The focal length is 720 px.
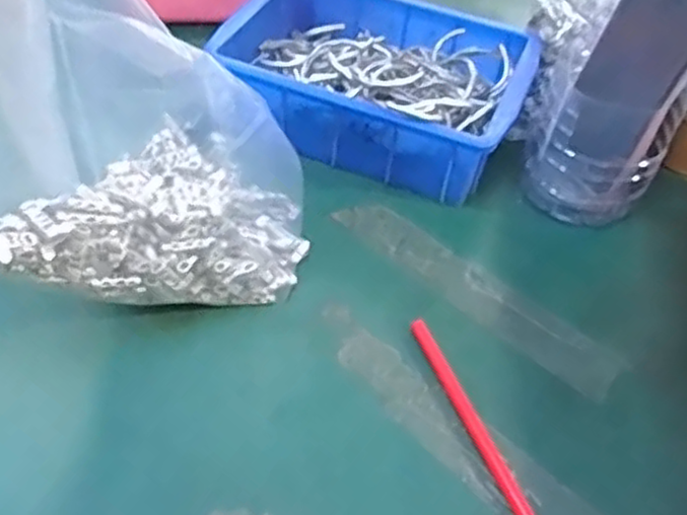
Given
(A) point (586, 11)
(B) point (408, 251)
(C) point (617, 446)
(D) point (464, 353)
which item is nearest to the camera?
(C) point (617, 446)

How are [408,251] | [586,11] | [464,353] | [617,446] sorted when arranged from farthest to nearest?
[586,11], [408,251], [464,353], [617,446]

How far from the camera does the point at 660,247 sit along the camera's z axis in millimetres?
558

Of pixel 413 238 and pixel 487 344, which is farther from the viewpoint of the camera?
pixel 413 238

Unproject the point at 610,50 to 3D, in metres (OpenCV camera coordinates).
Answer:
(0.196, -0.152, 0.534)

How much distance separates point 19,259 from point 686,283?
44.8 centimetres

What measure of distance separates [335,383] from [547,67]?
0.35 m

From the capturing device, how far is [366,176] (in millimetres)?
595

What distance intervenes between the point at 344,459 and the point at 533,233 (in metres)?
0.25

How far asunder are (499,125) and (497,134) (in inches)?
0.50

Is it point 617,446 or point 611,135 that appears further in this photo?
point 611,135

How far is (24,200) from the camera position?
372 millimetres

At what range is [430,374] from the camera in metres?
0.46

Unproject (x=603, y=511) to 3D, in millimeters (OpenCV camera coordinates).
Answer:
(147, 144, 405)

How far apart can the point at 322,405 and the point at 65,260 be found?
0.568 ft

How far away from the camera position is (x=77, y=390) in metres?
0.45

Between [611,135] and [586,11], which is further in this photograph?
[586,11]

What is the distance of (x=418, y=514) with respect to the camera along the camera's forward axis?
1.295ft

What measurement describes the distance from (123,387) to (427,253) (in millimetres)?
236

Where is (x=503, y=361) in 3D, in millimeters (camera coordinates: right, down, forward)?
(107, 69, 476)

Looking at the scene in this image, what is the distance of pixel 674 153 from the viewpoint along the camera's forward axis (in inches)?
23.93

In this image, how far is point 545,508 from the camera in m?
0.41

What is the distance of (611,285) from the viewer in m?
0.52
